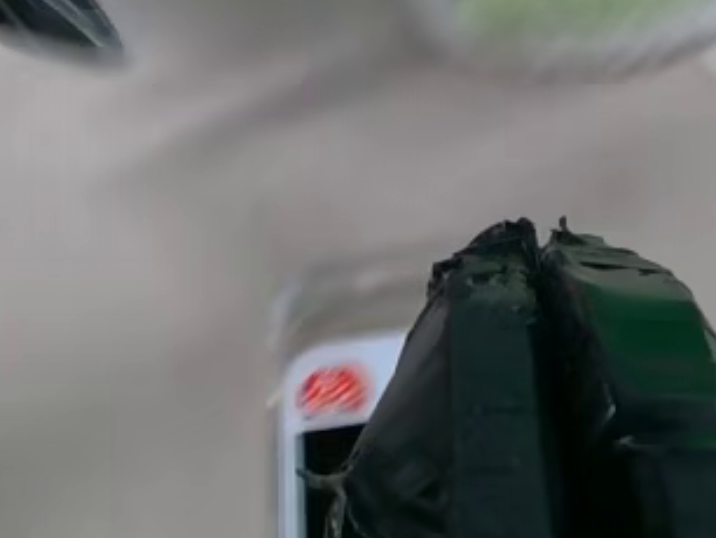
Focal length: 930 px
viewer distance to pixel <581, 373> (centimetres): 6.8
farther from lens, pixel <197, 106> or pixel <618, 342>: pixel <197, 106>
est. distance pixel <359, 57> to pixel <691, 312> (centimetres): 13.6
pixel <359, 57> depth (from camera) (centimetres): 19.5
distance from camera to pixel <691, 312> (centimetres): 7.1
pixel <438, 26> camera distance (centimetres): 19.7
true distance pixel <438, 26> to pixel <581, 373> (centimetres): 14.3
